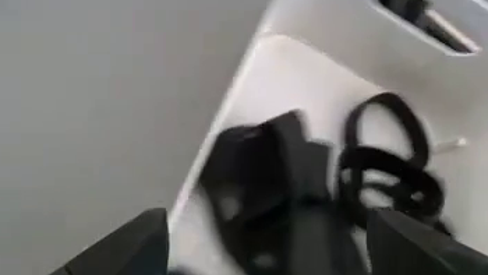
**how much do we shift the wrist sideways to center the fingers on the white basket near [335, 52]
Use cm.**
4.6 cm right

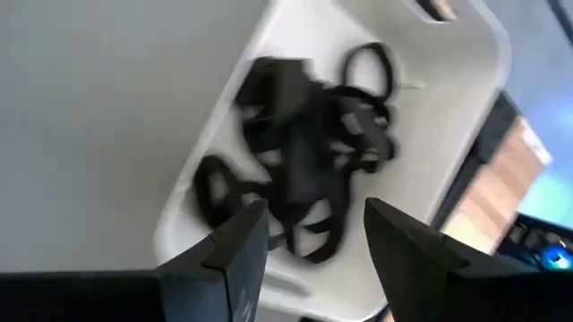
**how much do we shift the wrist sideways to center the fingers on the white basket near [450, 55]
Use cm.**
9.8 cm right

